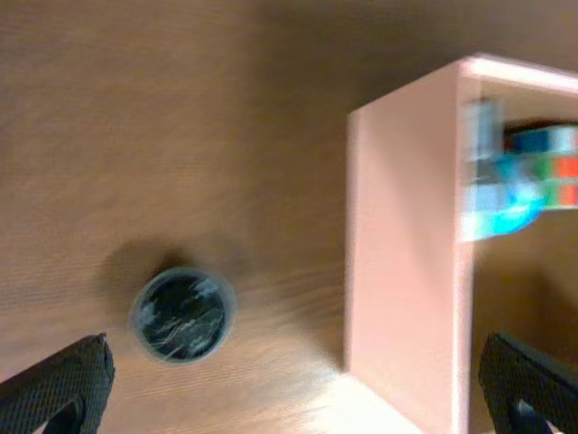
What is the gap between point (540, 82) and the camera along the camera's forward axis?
0.20 meters

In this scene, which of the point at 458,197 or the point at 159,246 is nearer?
the point at 458,197

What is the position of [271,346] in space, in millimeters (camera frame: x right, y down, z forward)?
(-11, 83, 251)

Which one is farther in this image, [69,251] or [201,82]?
[201,82]

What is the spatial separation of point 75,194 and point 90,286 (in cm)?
5.1

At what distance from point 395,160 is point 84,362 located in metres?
0.18

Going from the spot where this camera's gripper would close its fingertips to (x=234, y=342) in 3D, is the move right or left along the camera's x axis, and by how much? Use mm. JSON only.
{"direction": "left", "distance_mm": 36}

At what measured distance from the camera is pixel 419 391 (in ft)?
0.64

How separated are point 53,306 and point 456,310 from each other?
8.11 inches

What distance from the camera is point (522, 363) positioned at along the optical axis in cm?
7.7

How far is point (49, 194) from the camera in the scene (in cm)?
21.2

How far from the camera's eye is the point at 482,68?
0.601 feet

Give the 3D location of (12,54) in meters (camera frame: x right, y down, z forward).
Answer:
(-0.144, -0.085, 0.207)

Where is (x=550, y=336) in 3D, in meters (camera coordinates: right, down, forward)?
(0.218, 0.100, 0.316)

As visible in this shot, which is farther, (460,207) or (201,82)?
(201,82)

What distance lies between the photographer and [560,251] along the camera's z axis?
31.1cm

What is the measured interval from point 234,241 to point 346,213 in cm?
7.9

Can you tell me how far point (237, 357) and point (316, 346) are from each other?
0.173 ft

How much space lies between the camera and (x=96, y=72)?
220 millimetres

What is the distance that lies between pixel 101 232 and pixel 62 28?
11.2 cm

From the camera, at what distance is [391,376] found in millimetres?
219

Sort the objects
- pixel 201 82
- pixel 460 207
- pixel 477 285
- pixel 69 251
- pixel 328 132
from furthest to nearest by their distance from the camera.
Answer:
1. pixel 477 285
2. pixel 328 132
3. pixel 201 82
4. pixel 69 251
5. pixel 460 207

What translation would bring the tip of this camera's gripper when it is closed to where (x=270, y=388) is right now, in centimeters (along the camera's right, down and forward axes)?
(-1.4, 7.6, 15.5)

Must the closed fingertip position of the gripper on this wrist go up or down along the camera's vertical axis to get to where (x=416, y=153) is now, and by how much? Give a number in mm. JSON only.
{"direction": "up", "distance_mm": 67}

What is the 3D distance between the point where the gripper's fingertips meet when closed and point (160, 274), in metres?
0.13

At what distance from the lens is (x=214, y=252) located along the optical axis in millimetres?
240

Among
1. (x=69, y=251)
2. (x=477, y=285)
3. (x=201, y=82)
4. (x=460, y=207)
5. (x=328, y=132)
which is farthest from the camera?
(x=477, y=285)
